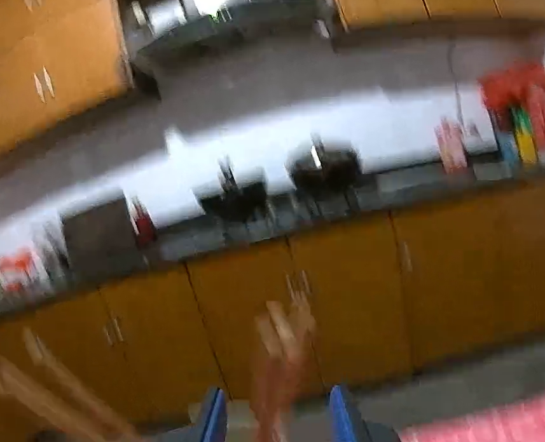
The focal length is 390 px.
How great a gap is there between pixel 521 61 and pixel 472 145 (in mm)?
653

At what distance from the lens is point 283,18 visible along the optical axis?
5.138ft

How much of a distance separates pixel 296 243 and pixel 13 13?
186.2 centimetres

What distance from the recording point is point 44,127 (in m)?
1.580

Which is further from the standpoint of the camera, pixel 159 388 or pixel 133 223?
pixel 133 223

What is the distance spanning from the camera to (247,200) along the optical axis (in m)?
1.578

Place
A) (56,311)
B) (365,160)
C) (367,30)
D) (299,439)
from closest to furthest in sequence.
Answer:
(299,439) → (56,311) → (367,30) → (365,160)

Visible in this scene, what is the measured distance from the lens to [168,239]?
1.808 metres

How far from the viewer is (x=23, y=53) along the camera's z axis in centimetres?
152.3

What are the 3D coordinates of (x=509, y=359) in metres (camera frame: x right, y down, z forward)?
(1.017, 0.545, 1.379)

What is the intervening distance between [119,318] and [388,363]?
3.557 ft

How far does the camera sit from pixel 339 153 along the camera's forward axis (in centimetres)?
153.6

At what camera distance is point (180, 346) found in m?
1.444

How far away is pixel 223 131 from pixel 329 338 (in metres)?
1.115

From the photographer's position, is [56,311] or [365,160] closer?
[56,311]

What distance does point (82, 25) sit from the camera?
59.05 inches

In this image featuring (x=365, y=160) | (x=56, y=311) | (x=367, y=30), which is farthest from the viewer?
(x=365, y=160)

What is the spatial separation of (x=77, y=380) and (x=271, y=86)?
1654 mm

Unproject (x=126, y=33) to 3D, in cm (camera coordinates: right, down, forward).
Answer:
(-65.3, -88.7, 156.5)

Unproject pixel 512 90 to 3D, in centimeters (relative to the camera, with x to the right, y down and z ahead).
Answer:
(114.1, -69.4, 158.3)

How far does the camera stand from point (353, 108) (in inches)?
73.51

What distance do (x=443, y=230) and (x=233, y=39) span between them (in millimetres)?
1215
